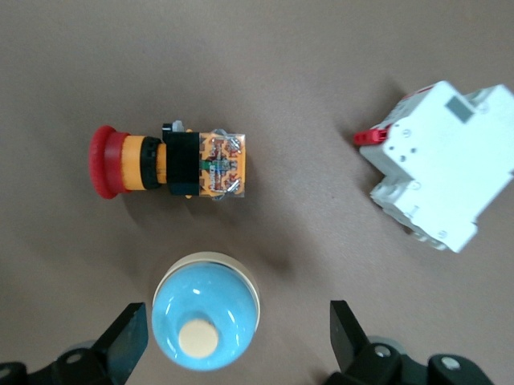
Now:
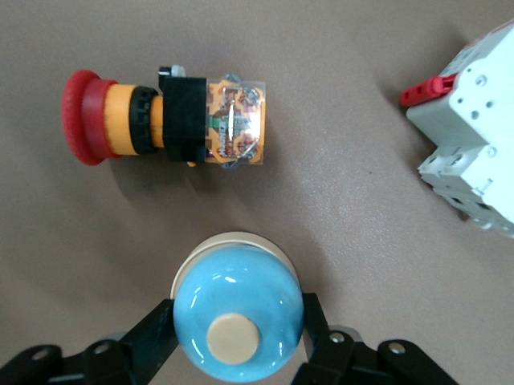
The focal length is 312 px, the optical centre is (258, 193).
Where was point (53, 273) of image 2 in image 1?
[76, 284]
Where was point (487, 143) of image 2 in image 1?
[413, 179]
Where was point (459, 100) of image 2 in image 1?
[391, 148]
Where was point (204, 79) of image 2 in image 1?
[197, 133]
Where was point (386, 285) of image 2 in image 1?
[348, 287]
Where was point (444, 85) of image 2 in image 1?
[380, 135]
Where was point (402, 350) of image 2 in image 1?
on the gripper
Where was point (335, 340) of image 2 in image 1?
on the gripper
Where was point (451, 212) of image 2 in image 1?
[398, 227]
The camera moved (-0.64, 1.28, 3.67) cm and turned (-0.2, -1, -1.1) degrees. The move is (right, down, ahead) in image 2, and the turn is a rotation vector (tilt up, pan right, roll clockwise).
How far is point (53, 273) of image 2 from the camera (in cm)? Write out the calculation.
Match in image 1: (76, 284)
Lens distortion: small
Corrected for the turn = (76, 284) rotated by (0.2, 1, 1.1) degrees = (82, 279)
Shift in x = 82 - 53 = 29 px
Pixels from centre = 82 - 258 = -176 px
Depth = (focal length × move right - pixels from centre × move ahead) / shift = (312 × (-0.64) - (-176) × 3.67) / 29 = (-199.68 - (-645.92)) / 29 = 446.24 / 29 = 15.4 cm
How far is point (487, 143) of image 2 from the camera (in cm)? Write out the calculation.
Match in image 1: (413, 179)
Lens distortion: small
Corrected for the turn = (413, 179) rotated by (0.2, 1, 1.1) degrees = (420, 181)
Shift in x = 420 - 487 = -67 px
Pixels from centre = 420 - 258 = 162 px
Depth = (focal length × move right - pixels from centre × move ahead) / shift = (312 × (-0.64) - 162 × 3.67) / (-67) = (-199.68 - 594.54) / (-67) = -794.22 / (-67) = 11.9 cm
